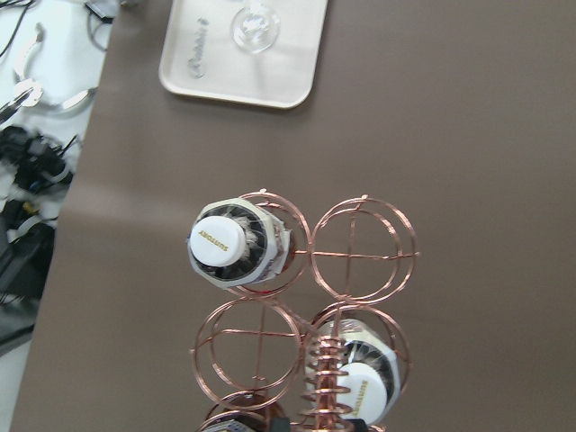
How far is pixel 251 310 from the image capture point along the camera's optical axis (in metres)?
0.574

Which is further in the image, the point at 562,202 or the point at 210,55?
the point at 210,55

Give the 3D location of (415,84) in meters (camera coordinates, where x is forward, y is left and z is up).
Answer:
(0.580, -0.176, 0.186)

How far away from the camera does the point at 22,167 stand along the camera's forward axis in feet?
2.235

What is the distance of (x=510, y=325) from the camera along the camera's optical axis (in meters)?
0.544

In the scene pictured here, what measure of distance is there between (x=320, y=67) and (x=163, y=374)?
483mm

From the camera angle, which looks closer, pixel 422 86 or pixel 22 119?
pixel 422 86

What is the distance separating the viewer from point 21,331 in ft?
1.930

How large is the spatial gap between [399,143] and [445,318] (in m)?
0.242

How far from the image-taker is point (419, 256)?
0.562 m

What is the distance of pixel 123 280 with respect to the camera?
0.592m

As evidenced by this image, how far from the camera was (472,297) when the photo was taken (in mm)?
551

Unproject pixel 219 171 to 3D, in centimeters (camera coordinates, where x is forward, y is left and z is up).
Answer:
(59.4, 9.8, 6.7)

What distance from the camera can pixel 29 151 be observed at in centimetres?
60.8

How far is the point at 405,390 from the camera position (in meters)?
0.549

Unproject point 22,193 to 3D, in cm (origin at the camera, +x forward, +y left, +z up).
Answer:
(68.7, 43.7, 4.0)

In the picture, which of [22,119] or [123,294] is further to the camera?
[22,119]

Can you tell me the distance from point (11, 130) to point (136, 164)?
0.625 ft

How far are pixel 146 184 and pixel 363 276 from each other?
1.089 feet

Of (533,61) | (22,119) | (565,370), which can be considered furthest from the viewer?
(22,119)

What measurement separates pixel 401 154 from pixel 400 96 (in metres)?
0.081

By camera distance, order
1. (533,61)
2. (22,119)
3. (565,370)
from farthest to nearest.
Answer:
(22,119) > (533,61) > (565,370)

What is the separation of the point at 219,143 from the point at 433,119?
0.300 metres
